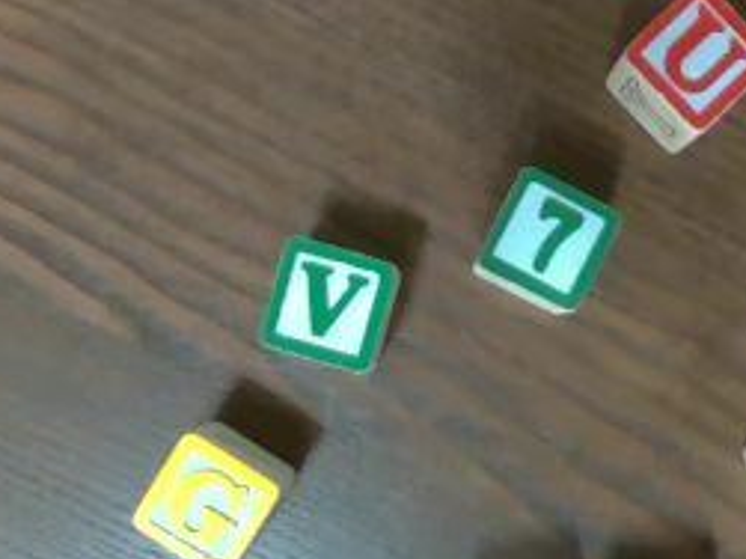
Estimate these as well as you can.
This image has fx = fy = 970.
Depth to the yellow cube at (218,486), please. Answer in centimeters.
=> about 25.7cm
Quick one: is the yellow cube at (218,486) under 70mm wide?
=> yes
